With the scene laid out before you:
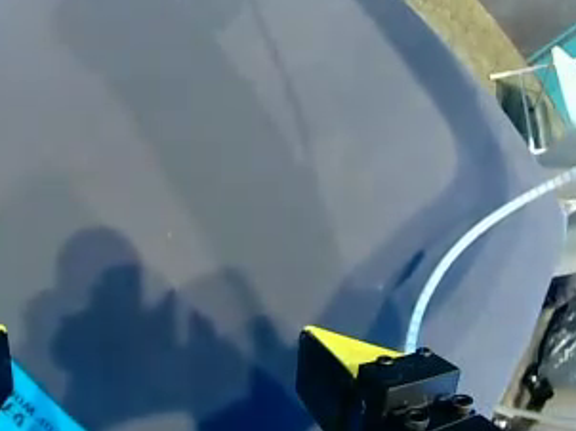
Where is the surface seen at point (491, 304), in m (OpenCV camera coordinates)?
(0.278, 0.117, 0.480)

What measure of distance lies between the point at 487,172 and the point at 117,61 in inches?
18.96

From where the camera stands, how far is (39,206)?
0.292 meters

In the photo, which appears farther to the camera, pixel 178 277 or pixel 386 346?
pixel 386 346

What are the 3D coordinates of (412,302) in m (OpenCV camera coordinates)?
(0.142, 0.094, 0.424)

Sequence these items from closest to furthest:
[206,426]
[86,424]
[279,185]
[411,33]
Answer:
[86,424] < [206,426] < [279,185] < [411,33]

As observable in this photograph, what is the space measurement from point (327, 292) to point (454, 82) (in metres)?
0.349

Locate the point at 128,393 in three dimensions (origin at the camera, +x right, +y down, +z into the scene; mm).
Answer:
(-123, 154, 298)

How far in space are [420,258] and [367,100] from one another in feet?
0.603

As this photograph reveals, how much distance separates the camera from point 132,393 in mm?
299

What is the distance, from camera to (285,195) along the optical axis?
383 mm

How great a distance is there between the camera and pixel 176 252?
0.333m

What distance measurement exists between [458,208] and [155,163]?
361mm

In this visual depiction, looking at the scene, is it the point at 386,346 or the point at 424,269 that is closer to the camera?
the point at 386,346

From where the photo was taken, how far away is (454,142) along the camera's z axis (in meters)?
0.492

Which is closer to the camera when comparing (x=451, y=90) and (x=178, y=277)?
(x=178, y=277)

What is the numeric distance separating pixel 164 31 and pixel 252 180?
0.579 ft

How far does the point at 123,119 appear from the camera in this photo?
13.14 inches

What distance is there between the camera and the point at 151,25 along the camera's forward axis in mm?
361

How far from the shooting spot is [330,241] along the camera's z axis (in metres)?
0.394

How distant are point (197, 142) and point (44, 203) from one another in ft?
0.486

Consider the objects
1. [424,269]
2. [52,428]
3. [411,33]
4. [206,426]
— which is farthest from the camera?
[411,33]

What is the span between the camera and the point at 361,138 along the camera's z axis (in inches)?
16.95
